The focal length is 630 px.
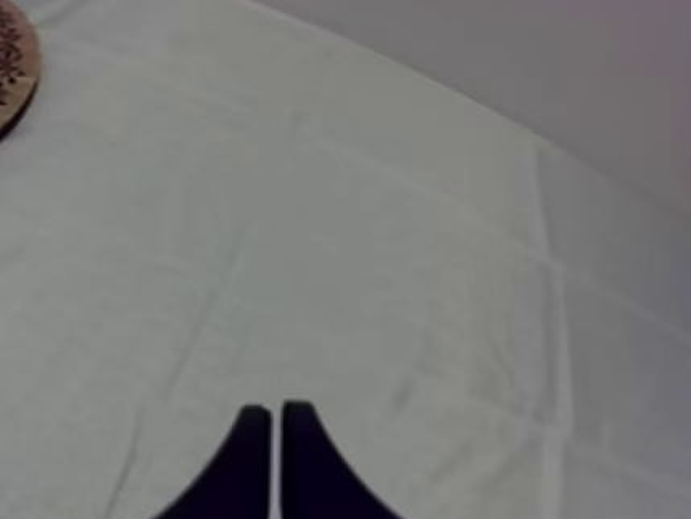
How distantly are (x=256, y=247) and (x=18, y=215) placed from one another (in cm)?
14.7

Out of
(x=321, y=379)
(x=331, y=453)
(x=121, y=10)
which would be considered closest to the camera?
(x=331, y=453)

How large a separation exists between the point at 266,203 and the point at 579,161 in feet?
1.211

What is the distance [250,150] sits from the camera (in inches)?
17.29

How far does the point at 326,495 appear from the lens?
0.250 ft

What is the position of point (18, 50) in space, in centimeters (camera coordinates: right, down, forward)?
(-25.4, -16.7, 42.5)

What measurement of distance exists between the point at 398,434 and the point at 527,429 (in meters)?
0.081

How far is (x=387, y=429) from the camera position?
0.312 metres

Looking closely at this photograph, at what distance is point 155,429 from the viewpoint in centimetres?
26.9

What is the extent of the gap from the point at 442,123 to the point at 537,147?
0.111 meters

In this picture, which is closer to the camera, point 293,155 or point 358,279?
point 358,279

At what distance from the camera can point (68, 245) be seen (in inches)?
13.05

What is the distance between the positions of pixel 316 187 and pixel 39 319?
21.0 centimetres

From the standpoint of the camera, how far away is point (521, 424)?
34.0 centimetres

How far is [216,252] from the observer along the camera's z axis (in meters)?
0.362

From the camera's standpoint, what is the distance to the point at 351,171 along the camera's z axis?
0.459 m

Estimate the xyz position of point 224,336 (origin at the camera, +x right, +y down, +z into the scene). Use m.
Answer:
(-0.063, 0.040, 0.320)

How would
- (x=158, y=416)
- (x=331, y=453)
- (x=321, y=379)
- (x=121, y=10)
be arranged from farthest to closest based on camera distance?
(x=121, y=10)
(x=321, y=379)
(x=158, y=416)
(x=331, y=453)

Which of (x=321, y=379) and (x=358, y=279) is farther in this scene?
(x=358, y=279)

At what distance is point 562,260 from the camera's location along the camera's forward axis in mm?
476

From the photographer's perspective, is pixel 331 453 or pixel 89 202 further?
pixel 89 202

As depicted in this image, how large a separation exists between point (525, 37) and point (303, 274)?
370 millimetres

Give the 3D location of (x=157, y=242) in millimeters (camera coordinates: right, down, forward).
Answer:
(-109, -10, 352)
